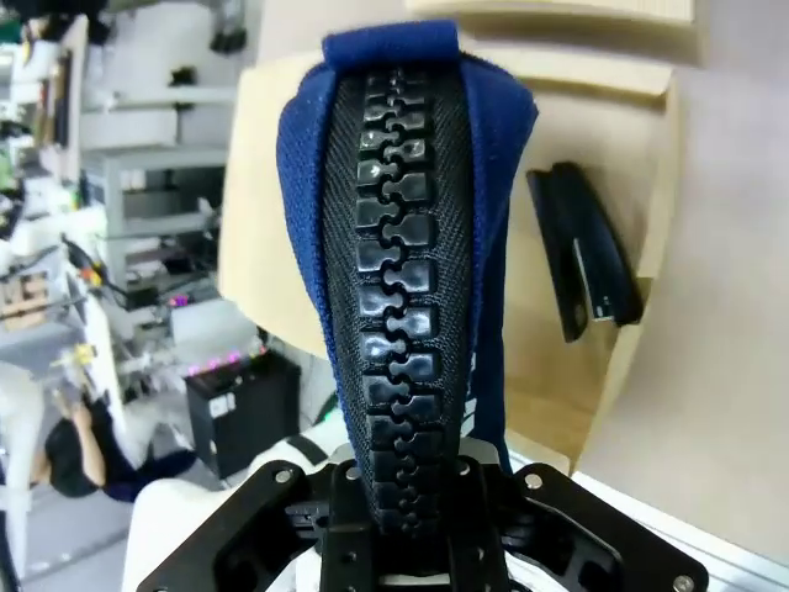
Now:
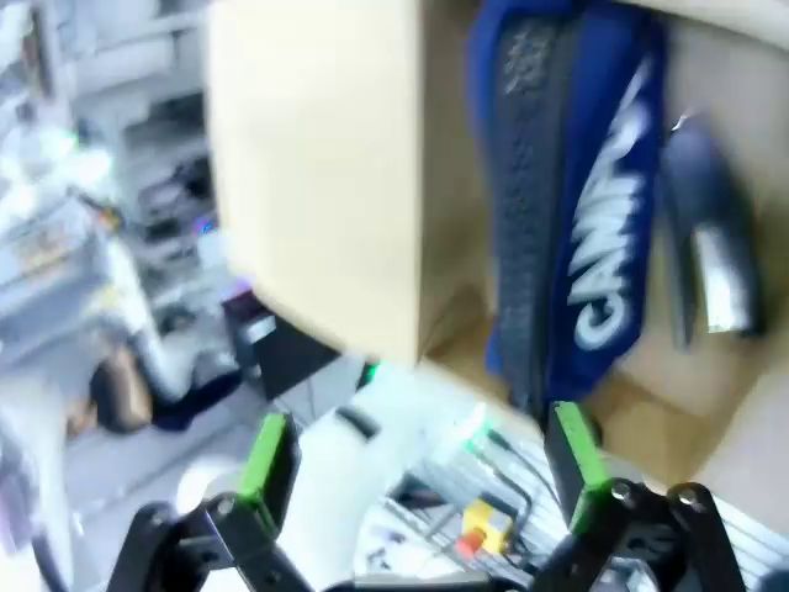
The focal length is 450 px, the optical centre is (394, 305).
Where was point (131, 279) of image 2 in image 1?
[104, 338]
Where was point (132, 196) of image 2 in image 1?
[116, 260]
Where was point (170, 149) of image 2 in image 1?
[160, 220]
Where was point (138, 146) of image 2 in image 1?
[131, 210]
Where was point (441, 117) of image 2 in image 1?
hidden
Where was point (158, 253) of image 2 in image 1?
[131, 320]
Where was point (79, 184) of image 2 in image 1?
[71, 235]
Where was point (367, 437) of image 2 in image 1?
[314, 458]
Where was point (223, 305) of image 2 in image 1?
[188, 381]
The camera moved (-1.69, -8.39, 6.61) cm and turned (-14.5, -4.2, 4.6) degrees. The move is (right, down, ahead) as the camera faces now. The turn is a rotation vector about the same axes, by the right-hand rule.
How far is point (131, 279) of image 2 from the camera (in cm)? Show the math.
Match in image 1: (104, 338)
Lens distortion: too large to triangulate
Estimated depth ≈ 164.4 cm
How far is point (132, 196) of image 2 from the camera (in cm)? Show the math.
Match in image 1: (116, 260)
Lens distortion: too large to triangulate
Estimated depth ≈ 143.4 cm
